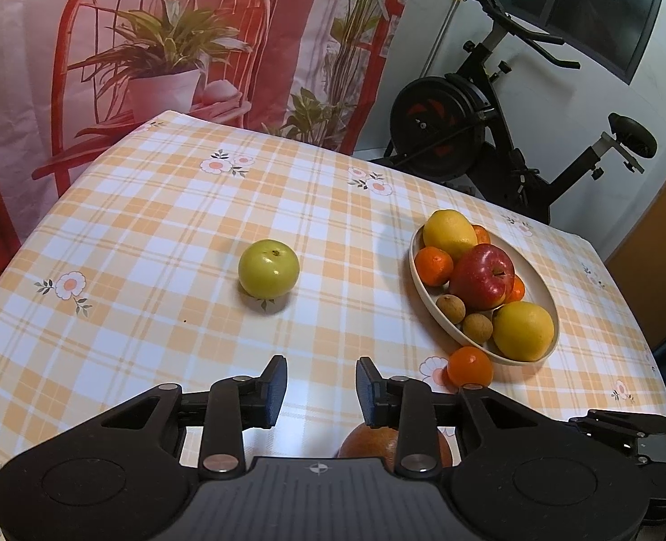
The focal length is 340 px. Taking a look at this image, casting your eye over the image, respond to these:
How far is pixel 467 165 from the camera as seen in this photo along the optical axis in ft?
4.206

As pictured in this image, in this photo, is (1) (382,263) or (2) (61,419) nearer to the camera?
(2) (61,419)

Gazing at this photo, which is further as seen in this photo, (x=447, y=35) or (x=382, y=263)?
(x=447, y=35)

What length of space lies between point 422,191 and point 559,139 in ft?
3.902

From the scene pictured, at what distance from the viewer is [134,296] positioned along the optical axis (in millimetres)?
232

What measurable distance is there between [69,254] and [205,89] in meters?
0.438

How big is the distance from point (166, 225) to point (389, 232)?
23.8 centimetres

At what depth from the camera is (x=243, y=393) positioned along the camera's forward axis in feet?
0.328

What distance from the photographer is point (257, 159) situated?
0.416 meters

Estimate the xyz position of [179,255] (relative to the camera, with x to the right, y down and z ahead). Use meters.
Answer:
(-0.133, -0.014, 0.272)

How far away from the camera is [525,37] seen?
29.98 inches

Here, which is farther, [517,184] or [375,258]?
[517,184]

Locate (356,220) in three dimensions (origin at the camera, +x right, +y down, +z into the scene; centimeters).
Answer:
(2.6, -5.6, 37.4)

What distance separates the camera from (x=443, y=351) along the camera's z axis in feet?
0.919

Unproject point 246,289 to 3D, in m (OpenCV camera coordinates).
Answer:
(-0.065, 0.014, 0.248)

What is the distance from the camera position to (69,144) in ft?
1.245

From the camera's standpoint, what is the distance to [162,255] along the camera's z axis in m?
0.267

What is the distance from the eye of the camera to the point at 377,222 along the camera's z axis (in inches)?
15.10

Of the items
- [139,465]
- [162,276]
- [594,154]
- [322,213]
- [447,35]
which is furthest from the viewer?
[447,35]

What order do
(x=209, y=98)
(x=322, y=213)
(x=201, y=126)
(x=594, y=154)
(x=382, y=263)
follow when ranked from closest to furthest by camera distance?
(x=382, y=263) < (x=322, y=213) < (x=201, y=126) < (x=209, y=98) < (x=594, y=154)

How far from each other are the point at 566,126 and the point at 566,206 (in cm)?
36.0

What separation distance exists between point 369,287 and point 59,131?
502mm

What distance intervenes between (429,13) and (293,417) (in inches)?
67.09
